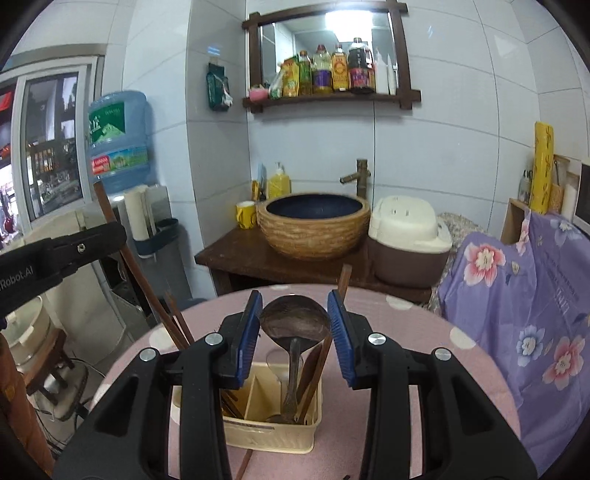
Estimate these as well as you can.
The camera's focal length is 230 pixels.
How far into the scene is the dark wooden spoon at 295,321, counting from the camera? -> 10.6cm.
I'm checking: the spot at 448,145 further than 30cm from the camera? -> Yes.
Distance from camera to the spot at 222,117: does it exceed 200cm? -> No.
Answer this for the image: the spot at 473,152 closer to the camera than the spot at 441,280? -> No.
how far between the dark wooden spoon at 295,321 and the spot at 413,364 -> 6.0cm.
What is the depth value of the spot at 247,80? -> 88.7cm.
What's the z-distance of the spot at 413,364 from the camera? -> 6.4cm.
